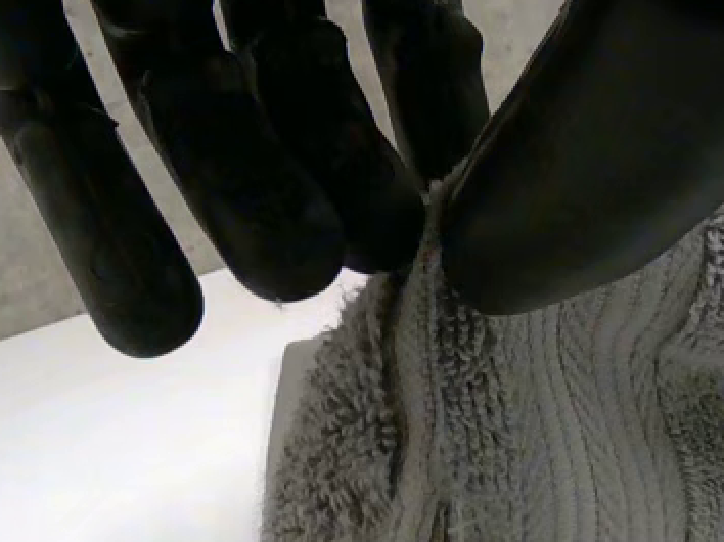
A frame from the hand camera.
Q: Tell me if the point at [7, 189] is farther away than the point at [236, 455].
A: yes
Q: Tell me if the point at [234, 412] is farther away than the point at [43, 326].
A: no
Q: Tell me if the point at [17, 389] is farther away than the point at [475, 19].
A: no
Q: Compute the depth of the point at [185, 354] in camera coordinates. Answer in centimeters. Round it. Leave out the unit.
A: 50
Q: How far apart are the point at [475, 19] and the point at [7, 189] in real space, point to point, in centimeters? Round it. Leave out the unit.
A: 39
